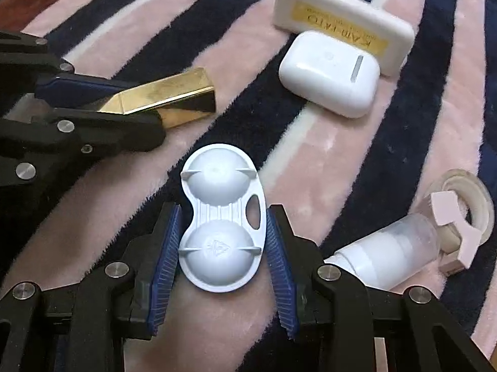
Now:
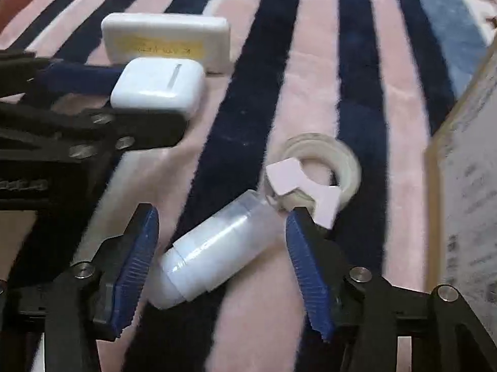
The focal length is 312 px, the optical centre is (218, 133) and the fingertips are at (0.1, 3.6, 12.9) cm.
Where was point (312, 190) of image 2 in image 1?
[461, 228]
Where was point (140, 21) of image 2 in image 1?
out of view
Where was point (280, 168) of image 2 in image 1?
[441, 198]
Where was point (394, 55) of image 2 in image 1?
out of view
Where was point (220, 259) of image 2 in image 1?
[384, 277]
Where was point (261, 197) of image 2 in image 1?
[427, 223]
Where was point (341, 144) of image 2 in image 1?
[485, 190]
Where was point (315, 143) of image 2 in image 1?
[467, 181]
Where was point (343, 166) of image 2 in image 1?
[482, 211]
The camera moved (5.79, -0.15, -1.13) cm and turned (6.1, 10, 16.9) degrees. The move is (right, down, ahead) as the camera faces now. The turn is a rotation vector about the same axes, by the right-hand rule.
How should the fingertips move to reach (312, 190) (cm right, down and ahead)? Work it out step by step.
Match in image 1: (461, 228)
Lens distortion: too large to triangulate
Depth by eye ≈ 12.7 cm
Right of the camera ≈ 4.0 cm
Down from the camera ≈ 2.4 cm
Offset = (right, down, depth) − fingertips = (4.0, 2.4, 12.7) − (0.1, 3.6, 12.9) = (3.9, -1.2, -0.2) cm
Is that point where the fingertips would close? maybe
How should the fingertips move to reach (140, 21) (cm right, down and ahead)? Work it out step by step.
Match in image 1: out of view, so can't triangulate
Depth by eye ≈ 17.8 cm
Right of the camera ≈ -4.8 cm
Down from the camera ≈ -6.9 cm
Offset = (right, down, depth) − fingertips = (-4.8, -6.9, 17.8) − (0.1, 3.6, 12.9) = (-4.9, -10.5, 4.9) cm
Is that point where the fingertips would close? no
